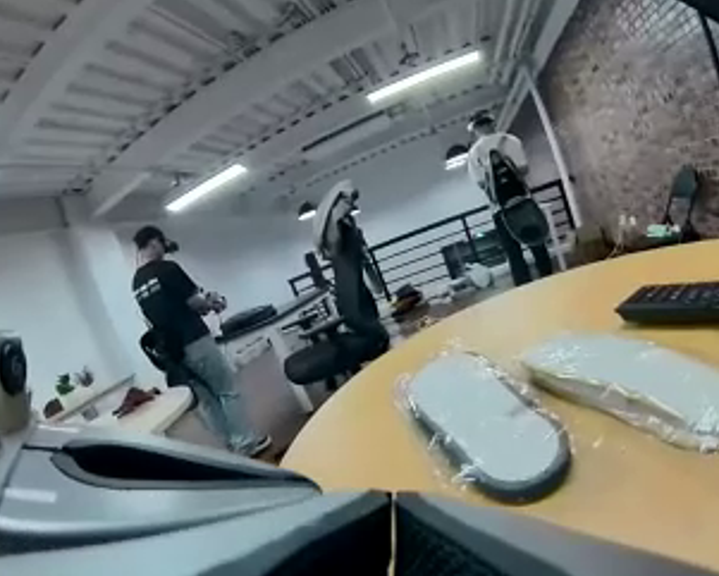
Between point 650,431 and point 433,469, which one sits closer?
point 650,431

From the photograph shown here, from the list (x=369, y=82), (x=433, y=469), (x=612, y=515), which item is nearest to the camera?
(x=612, y=515)

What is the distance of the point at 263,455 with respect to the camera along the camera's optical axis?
2285 mm

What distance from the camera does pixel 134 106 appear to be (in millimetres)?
2984

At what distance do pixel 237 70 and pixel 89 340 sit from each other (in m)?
3.315

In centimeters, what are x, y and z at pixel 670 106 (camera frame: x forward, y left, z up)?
(179.6, -202.8, 126.6)

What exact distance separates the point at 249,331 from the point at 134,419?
4.864 ft

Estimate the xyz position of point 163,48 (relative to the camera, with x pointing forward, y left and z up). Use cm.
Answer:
(245.1, 156.4, 189.2)

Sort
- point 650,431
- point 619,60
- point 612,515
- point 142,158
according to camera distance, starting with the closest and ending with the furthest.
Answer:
1. point 612,515
2. point 650,431
3. point 619,60
4. point 142,158

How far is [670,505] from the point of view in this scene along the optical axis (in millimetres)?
164

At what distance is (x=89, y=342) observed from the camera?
3691mm

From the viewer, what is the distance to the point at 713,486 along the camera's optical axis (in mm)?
155

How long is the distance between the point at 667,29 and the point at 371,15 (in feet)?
7.163

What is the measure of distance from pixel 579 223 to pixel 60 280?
21.016 feet

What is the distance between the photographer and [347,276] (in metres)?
1.890

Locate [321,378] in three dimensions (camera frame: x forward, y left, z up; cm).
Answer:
(186.8, 20.6, -47.7)

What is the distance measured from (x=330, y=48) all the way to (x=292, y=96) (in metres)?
1.351

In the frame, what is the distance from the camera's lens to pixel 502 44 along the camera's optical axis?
346.9 centimetres

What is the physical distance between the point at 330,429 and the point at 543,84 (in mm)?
5028

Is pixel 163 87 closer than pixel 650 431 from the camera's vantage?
No

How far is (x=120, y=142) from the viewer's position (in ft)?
11.177

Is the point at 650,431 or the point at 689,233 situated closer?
the point at 650,431

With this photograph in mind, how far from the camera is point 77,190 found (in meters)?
3.846
